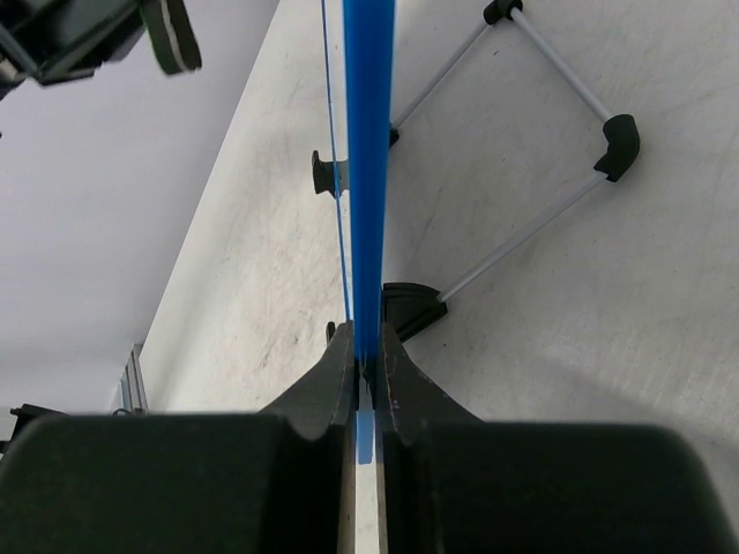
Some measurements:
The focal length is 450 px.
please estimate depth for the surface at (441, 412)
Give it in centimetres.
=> ~8.0 centimetres
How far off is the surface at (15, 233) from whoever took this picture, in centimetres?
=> ~67.6 centimetres
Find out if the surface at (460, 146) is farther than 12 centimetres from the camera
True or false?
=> true
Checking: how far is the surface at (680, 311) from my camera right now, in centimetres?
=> ~14.5 centimetres
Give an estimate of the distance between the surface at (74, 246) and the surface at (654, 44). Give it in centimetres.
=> ~80.3 centimetres
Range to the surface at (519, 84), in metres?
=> ~0.234 metres
